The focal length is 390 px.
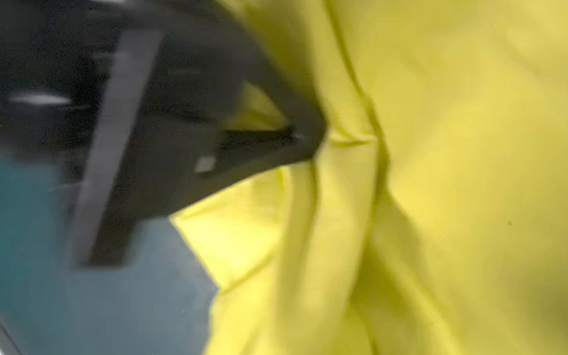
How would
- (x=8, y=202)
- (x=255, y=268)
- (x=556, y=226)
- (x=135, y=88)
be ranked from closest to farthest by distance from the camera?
(x=135, y=88) → (x=556, y=226) → (x=255, y=268) → (x=8, y=202)

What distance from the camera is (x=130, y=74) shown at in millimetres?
91

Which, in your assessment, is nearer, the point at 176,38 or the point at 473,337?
the point at 176,38

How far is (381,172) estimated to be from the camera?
0.17 m

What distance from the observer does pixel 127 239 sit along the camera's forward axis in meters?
0.10

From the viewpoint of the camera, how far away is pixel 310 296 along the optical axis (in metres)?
0.14

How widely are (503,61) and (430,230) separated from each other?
0.07 metres

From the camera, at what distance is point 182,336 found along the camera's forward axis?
0.22 meters

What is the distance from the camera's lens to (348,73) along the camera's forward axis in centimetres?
17.7

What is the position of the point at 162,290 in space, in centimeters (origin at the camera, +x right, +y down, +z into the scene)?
(-7.3, 6.4, 23.0)

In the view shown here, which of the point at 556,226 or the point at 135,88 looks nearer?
the point at 135,88

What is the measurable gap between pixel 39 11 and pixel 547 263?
178 mm

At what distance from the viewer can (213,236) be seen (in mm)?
190

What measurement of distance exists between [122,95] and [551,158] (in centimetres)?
15.1

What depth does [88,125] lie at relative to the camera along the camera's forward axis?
103mm

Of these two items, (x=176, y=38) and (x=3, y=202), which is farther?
(x=3, y=202)

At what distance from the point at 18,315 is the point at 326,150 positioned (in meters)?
0.26

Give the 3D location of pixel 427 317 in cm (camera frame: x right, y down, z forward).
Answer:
(6.2, 5.7, 16.0)

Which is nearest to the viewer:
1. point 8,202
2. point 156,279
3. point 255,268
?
point 255,268

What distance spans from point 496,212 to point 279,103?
0.316 ft

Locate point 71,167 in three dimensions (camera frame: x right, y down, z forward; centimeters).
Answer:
(-5.5, -0.2, 10.2)

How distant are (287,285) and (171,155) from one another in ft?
0.23

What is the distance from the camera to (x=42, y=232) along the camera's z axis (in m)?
0.27
